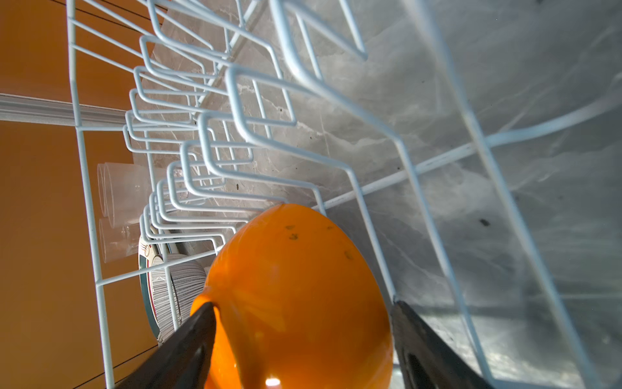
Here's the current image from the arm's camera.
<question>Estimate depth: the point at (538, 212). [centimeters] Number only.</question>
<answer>8.3</answer>
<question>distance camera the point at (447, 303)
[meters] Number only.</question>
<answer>0.107</answer>
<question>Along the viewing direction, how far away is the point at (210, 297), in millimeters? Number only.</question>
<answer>94</answer>
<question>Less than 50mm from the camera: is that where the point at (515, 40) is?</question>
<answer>nope</answer>
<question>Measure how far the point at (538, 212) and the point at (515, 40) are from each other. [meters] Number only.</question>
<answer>0.063</answer>
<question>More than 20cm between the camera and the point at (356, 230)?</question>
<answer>nope</answer>
